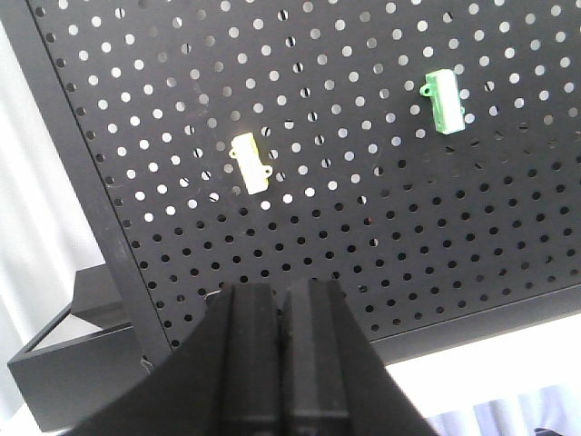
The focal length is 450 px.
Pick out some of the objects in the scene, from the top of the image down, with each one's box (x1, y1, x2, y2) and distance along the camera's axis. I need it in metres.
black perforated board: [29, 0, 581, 360], 0.289 m
green plastic clip: [419, 69, 466, 134], 0.264 m
yellow plastic clip: [230, 133, 273, 194], 0.276 m

